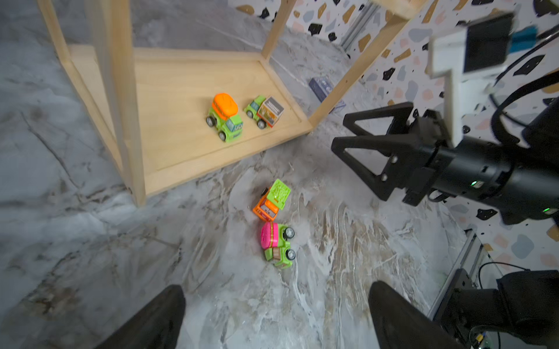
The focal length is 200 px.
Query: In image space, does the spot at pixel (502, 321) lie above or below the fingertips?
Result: The spot at pixel (502, 321) appears below the fingertips in the photo.
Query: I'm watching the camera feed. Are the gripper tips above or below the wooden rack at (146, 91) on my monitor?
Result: In the image, the gripper tips are below the wooden rack at (146, 91).
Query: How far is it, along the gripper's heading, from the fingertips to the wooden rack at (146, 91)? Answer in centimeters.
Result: 19 cm more.
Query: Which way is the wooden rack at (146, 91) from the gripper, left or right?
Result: Pretty sure it's left.
